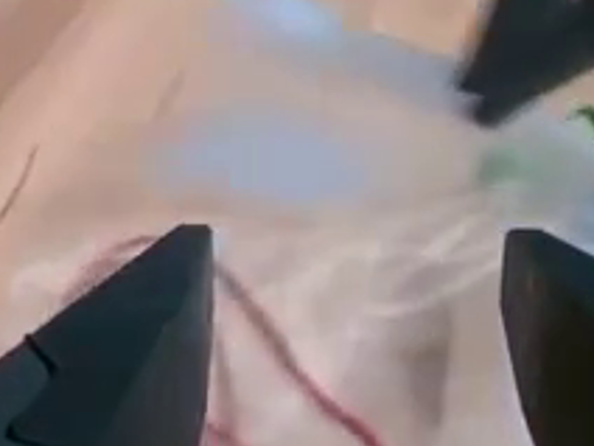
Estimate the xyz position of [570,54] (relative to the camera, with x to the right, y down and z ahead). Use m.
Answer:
(0.052, -0.032, 0.172)

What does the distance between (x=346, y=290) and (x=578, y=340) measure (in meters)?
0.17

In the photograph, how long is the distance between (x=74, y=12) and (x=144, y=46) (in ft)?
0.10

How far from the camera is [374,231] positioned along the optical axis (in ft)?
0.91

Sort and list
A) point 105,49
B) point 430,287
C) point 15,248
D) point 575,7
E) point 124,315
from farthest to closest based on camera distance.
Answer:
point 105,49, point 430,287, point 15,248, point 575,7, point 124,315

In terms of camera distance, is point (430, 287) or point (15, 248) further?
point (430, 287)

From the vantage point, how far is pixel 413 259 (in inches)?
10.72

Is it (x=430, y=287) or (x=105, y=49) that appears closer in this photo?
(x=430, y=287)

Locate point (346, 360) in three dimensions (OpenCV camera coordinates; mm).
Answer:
(13, 35, 244)

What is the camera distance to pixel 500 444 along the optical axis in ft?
0.78

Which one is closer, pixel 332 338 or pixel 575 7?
pixel 575 7

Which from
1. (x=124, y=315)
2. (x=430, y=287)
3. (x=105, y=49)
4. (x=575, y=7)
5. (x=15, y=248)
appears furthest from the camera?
(x=105, y=49)

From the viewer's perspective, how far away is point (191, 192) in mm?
273

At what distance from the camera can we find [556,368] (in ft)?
0.30

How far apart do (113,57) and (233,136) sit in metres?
0.05

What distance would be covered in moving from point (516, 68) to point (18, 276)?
140mm

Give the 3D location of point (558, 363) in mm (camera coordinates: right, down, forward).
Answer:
(25, 13, 91)

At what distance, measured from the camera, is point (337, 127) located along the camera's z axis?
30.6 centimetres

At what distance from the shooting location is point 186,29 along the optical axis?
325mm

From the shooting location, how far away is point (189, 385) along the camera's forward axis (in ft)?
0.30

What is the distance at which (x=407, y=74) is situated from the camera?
1.091 ft

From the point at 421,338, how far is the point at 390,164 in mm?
68

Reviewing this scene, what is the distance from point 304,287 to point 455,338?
4.4cm
